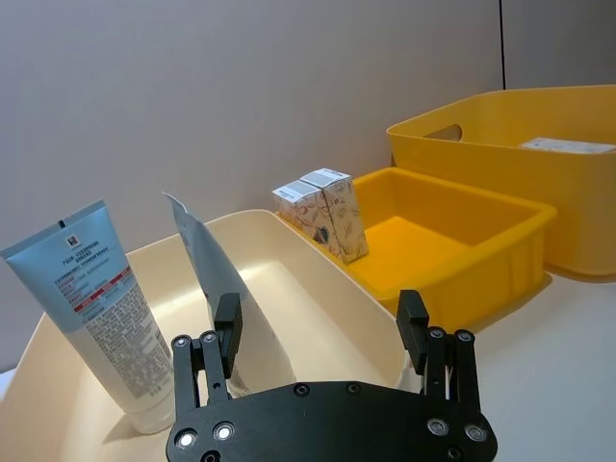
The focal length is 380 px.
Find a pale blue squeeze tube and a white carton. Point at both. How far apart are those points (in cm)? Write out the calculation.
Pale blue squeeze tube: pixel (73, 265), depth ≈ 24.8 cm
White carton: pixel (334, 183), depth ≈ 40.0 cm
Gap in the image plane ≈ 19.7 cm
Depth gap = 40.0 − 24.8 = 15.2 cm
Straight-line distance = √(gap in the image plane² + depth gap²) = √(19.7² + 15.2²) = 24.9 cm
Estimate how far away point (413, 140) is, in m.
0.439
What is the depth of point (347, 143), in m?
0.502
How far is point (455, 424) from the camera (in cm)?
10.9
